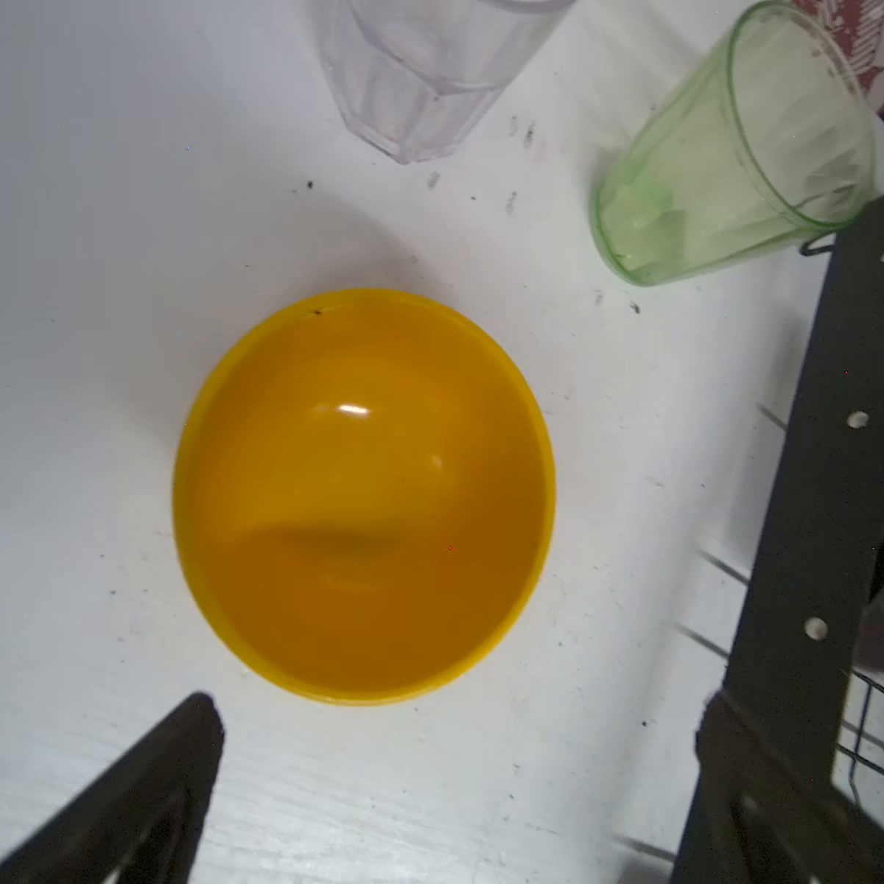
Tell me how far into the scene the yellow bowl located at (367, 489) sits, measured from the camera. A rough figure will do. Roughly 19 centimetres.
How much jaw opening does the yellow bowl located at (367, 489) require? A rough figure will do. I'd put it at 11 centimetres.
